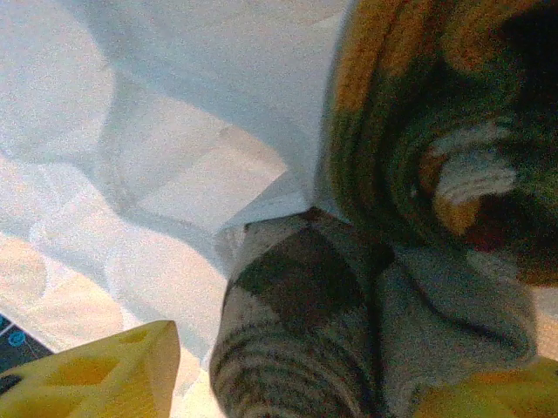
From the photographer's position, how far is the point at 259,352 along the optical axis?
6.4cm

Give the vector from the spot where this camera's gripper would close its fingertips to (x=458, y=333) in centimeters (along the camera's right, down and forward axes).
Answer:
(3.0, -1.3, -3.3)

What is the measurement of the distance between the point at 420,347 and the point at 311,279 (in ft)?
0.079

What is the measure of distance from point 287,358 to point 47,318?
282mm

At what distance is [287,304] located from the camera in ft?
0.225

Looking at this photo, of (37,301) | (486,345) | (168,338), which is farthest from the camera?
(37,301)

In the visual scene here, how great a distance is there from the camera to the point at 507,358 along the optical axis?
0.056 metres

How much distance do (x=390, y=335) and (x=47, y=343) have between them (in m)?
0.296

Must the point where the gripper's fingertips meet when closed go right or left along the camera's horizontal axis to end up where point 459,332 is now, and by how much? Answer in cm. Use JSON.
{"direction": "right", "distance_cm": 3.0}

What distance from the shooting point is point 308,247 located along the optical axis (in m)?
0.077

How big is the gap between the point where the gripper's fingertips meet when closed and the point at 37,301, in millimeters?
256

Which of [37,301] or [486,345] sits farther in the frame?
[37,301]

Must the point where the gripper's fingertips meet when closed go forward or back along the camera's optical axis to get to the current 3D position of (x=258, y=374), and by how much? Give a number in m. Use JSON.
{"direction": "back", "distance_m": 0.030}

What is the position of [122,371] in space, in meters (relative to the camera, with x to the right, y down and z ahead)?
(-0.031, 0.031, 0.066)

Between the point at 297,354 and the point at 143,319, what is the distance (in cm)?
15.8

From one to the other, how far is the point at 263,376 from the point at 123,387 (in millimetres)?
27

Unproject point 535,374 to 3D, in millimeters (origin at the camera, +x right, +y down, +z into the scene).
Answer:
(47, 30, 63)

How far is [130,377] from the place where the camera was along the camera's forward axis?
0.066 meters

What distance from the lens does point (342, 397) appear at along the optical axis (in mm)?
61

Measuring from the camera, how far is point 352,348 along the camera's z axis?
0.217ft

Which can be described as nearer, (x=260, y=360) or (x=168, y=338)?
(x=260, y=360)

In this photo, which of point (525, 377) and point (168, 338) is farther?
point (168, 338)

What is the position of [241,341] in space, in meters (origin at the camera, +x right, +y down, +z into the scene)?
(-0.008, 0.025, 0.067)

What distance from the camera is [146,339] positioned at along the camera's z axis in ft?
0.257

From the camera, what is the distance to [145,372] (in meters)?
0.073

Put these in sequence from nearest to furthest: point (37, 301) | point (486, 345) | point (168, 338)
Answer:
point (486, 345) → point (168, 338) → point (37, 301)

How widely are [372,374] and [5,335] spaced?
1.799 ft
